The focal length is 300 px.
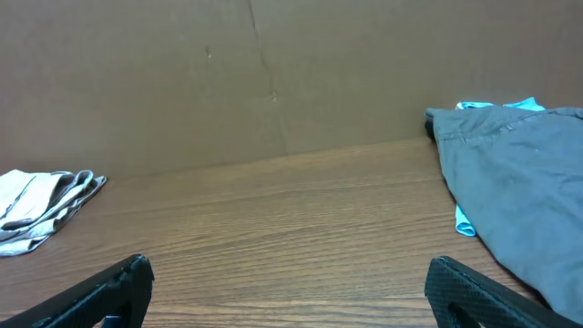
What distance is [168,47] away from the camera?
1.830ft

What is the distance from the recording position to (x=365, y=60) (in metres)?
0.543

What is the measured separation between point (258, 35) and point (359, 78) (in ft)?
0.669

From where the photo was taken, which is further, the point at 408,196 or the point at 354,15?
the point at 354,15

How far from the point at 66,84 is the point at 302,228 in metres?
0.582

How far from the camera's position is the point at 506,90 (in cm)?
55.1

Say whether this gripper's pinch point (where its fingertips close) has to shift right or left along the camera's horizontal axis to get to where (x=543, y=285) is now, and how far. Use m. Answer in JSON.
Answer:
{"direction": "right", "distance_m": 0.213}

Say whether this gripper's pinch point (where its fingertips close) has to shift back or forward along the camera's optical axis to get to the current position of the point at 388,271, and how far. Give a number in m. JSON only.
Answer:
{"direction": "forward", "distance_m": 0.222}

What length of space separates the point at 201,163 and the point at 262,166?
0.154 meters

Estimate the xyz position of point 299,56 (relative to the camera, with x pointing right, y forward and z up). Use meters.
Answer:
(0.020, 0.548, 0.196)

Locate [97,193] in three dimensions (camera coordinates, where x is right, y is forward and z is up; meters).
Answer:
(-0.437, 0.672, -0.071)

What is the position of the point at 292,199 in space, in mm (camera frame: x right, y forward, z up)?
(7, 482, -61)

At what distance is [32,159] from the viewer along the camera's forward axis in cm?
71.9

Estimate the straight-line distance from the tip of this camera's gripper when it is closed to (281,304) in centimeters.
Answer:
23.9

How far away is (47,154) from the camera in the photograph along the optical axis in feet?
2.319

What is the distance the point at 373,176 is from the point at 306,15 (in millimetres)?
303

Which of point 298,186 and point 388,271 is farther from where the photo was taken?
point 298,186

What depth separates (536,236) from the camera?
283 mm

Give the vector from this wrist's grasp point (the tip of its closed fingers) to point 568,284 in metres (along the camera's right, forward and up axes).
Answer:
(0.227, 0.143, -0.064)

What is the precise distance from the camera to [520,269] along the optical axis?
0.268m

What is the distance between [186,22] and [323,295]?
50.7 centimetres

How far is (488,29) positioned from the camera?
1.663 ft

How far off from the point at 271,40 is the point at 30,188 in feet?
2.008

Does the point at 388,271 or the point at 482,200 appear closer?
the point at 388,271

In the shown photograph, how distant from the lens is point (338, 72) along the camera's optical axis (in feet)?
1.822

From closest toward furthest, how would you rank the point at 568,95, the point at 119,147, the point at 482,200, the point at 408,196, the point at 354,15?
the point at 482,200, the point at 408,196, the point at 354,15, the point at 568,95, the point at 119,147

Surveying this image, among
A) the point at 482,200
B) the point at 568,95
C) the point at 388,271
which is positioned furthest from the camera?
the point at 568,95
